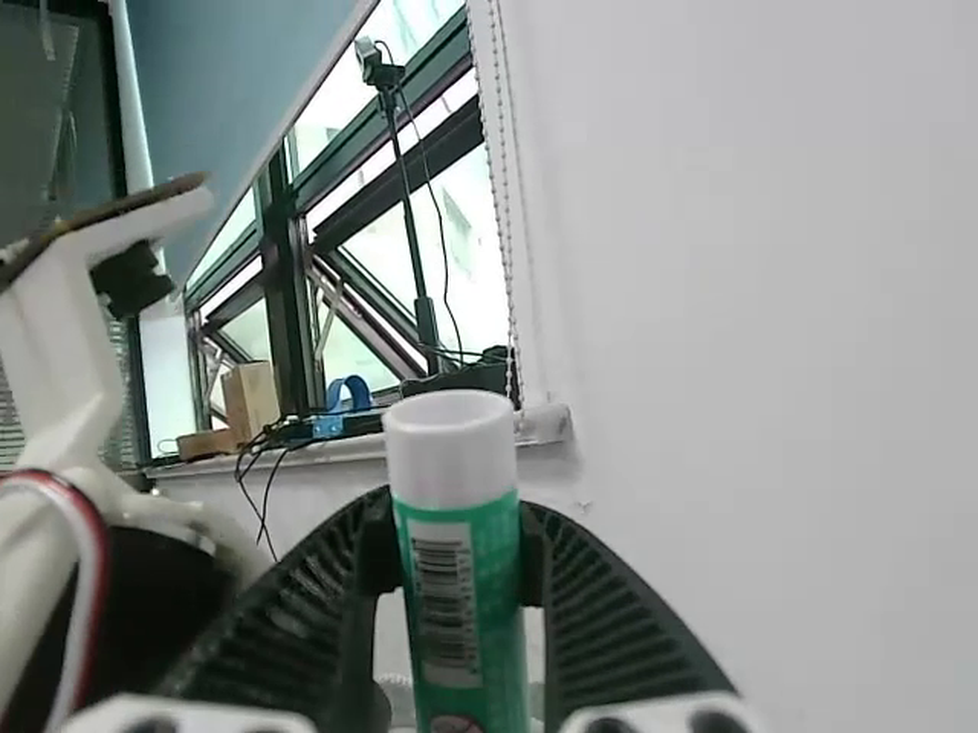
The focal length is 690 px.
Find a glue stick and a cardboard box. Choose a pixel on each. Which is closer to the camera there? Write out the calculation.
Glue stick: pixel (450, 442), depth ≈ 11.1 cm
Cardboard box: pixel (249, 396), depth ≈ 129.7 cm
Compare the depths: 11.1 < 129.7
Closer: glue stick
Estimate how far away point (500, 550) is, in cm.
11.5
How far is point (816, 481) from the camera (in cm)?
45.4
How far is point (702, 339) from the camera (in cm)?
51.2
